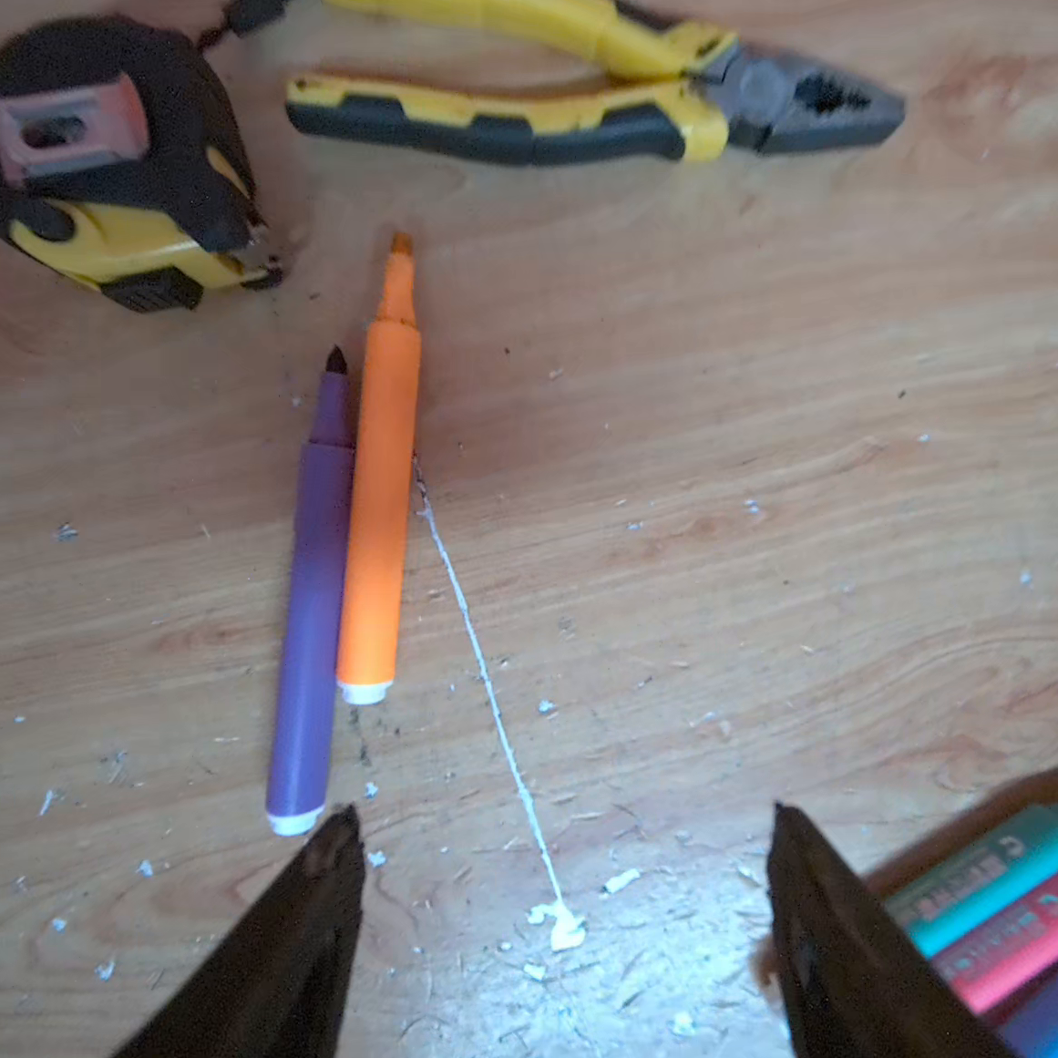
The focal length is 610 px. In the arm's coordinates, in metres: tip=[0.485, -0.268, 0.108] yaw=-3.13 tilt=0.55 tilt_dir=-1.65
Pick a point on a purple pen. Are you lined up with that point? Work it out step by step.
Purple pen: at (308, 621)
Going straight down, the gripper lands at: (529, 705)
Error right in the picture ~ -0.061 m
Error up in the picture ~ 0.025 m
Picture right, in the arm's axes = (cos(yaw), sin(yaw)) = (cos(-3.13), sin(-3.13)) = (-1.000, -0.012)
Picture up, in the arm's axes = (-sin(yaw), cos(yaw)) = (0.012, -1.000)
Move = error right * picture right + error up * picture up = -0.061 * (-1.000, -0.012) + 0.025 * (0.012, -1.000) = (0.061, -0.024) m
New position = tip + move = (0.485, -0.268) + (0.061, -0.024) = (0.546, -0.292) m
Length of the move = sqrt(0.061**2 + (-0.024)**2) = 0.066 m
Lined up (within 0.02 m)? 0.066 >= 0.02, so no
